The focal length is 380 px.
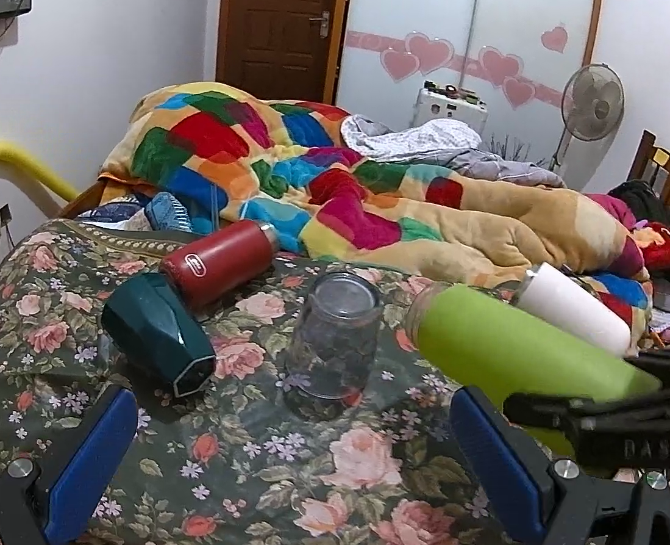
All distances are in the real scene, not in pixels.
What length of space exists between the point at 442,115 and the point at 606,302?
4.699 feet

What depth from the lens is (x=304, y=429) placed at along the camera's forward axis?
27.3 centimetres

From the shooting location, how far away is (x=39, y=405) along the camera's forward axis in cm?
26.8

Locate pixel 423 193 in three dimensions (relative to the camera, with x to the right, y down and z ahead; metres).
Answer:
(0.205, -0.180, 0.836)

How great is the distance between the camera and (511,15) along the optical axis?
163.1 cm

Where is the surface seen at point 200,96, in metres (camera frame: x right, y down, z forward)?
(-0.331, -0.452, 0.839)

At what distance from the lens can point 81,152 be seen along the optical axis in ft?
4.423

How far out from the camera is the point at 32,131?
986 mm

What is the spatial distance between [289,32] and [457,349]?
2804 millimetres

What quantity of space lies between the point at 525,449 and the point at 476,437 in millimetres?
18

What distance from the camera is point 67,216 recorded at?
24.68 inches

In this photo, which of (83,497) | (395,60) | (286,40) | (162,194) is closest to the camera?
(83,497)

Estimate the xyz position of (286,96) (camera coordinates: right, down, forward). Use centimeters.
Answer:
(-34.6, -134.6, 263.5)

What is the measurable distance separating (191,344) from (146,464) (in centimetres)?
10.0

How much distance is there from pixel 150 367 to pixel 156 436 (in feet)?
0.183

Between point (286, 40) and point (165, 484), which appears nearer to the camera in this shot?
point (165, 484)

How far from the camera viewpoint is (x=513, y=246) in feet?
2.269

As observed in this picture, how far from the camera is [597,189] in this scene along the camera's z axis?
1710 mm

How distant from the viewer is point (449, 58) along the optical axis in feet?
6.096

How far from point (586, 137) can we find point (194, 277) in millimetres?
2016

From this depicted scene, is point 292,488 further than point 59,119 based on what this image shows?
No

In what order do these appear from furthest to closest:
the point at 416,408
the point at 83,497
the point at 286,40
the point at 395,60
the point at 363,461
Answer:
the point at 286,40
the point at 395,60
the point at 416,408
the point at 363,461
the point at 83,497

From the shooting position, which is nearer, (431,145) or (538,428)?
(538,428)
